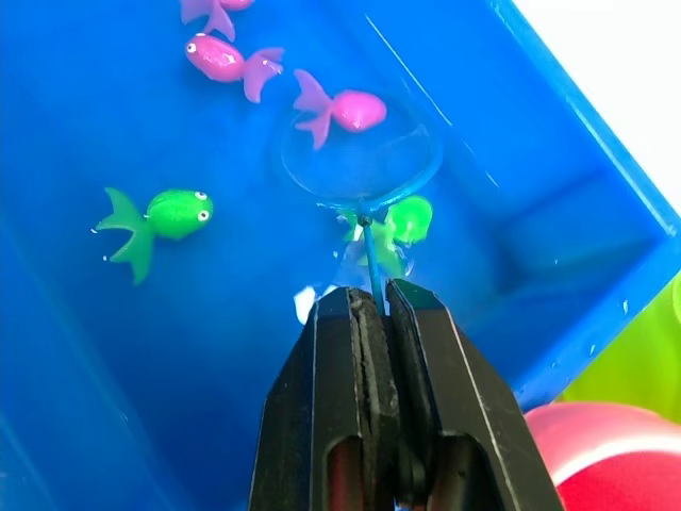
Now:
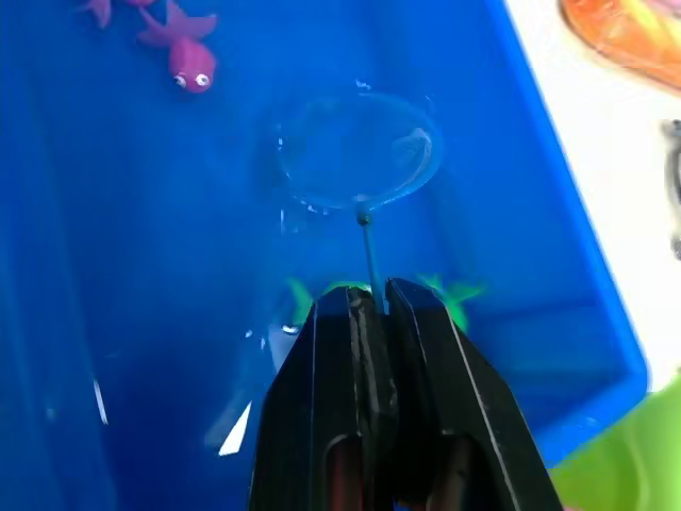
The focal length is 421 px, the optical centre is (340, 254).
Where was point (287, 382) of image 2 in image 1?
on the gripper
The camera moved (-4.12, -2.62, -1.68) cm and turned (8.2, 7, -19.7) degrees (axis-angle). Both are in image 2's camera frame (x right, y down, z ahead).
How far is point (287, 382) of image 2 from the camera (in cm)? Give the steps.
Same point in image 1: it moves with the camera, so can't triangulate
Estimated depth: about 6.2 cm
